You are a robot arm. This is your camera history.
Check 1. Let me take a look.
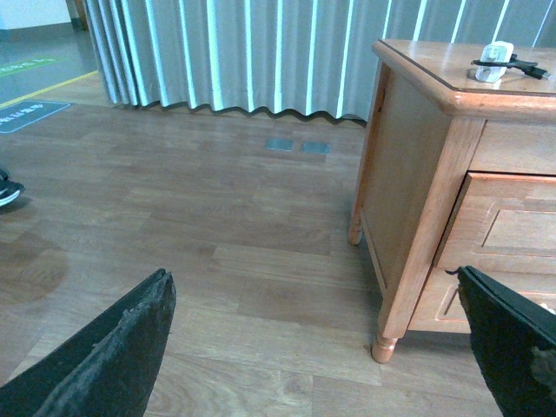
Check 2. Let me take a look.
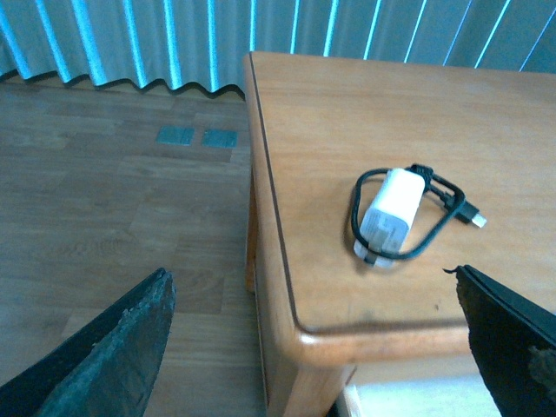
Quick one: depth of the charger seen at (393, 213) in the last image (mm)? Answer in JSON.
{"value_mm": 184}
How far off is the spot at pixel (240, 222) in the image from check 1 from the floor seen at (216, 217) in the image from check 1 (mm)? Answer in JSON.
{"value_mm": 78}
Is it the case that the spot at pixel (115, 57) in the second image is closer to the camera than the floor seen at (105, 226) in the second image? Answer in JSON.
{"value": false}
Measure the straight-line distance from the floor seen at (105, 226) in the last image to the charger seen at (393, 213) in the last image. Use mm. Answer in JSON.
{"value_mm": 896}
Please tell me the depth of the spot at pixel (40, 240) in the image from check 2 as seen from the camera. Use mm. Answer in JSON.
{"value_mm": 853}
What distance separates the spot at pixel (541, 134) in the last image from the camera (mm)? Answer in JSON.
{"value_mm": 375}
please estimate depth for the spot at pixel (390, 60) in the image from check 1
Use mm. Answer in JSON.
{"value_mm": 568}
